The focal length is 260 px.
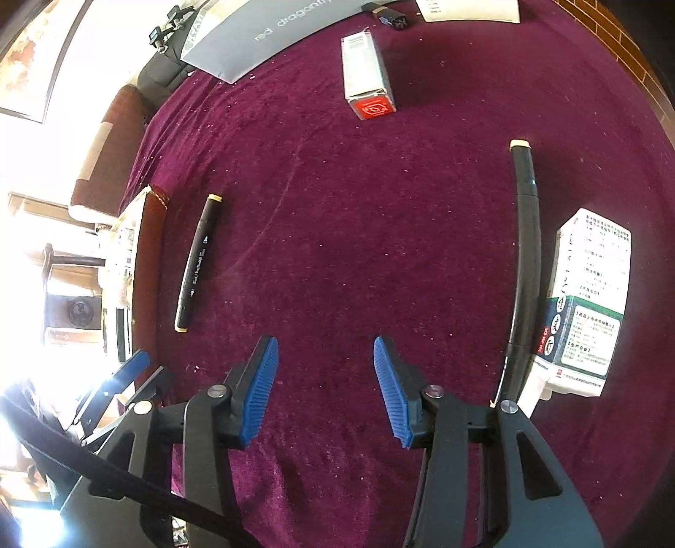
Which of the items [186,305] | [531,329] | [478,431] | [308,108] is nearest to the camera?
[478,431]

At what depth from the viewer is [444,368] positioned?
0.121m

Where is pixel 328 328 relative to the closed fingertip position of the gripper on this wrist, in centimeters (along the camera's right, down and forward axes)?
(0.0, -0.5, 3.0)

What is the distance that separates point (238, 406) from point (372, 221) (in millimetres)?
124

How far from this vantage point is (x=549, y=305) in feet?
0.310

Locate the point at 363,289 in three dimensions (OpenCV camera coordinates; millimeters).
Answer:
(21, 7, 151)

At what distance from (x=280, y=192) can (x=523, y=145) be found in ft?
0.572

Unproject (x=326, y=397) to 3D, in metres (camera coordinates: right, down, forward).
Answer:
(-0.001, 0.076, 0.153)

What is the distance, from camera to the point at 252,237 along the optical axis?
20.6 cm

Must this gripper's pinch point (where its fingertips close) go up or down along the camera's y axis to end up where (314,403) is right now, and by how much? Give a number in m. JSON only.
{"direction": "down", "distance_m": 0.046}

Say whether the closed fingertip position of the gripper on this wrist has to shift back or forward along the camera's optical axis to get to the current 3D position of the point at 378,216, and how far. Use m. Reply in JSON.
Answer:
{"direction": "forward", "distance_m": 0.022}

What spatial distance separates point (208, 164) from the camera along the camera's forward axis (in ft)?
0.881

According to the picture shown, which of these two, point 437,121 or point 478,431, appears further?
point 437,121

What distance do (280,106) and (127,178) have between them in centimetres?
146.7

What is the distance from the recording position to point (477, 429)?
0.201 ft

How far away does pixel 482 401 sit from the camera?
107mm

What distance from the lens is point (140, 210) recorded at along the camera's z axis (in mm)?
321

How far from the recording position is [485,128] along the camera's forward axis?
119 mm

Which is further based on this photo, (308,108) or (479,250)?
(308,108)

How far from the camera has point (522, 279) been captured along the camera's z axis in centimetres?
9.7

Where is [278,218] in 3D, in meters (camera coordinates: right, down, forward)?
(-0.037, -0.045, 0.193)

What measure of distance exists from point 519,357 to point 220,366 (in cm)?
22.4

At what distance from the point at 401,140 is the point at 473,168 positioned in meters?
0.051

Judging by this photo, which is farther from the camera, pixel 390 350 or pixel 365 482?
pixel 365 482

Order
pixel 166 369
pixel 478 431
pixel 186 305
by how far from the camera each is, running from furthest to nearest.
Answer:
pixel 186 305 > pixel 166 369 > pixel 478 431

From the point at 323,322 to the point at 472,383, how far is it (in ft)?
0.315

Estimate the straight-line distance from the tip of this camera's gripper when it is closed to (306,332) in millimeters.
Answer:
41
